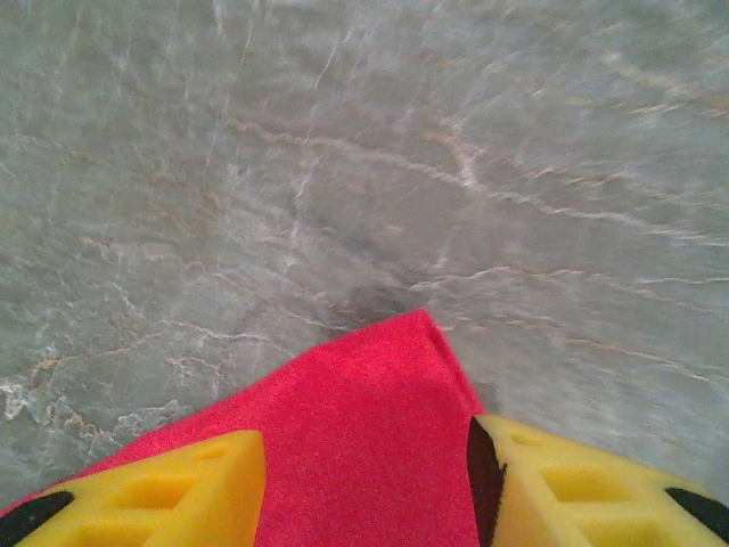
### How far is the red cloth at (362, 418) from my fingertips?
Straight-line range from the fingertips to the red cloth at (362, 418): 0.022 meters.

